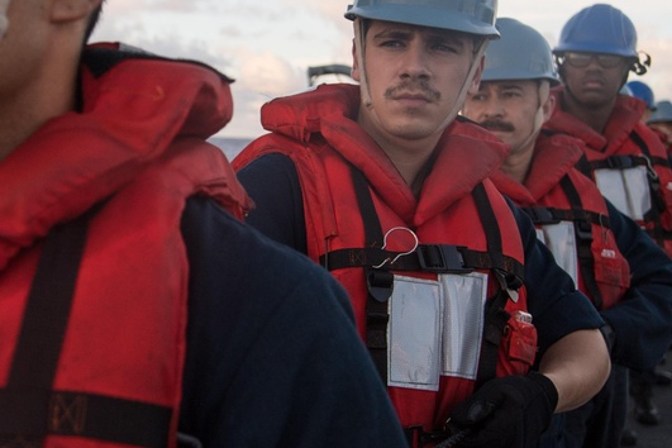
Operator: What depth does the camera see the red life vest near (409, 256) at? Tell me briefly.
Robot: The depth is 6.1 ft.
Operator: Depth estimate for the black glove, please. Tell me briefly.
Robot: 5.9 ft.
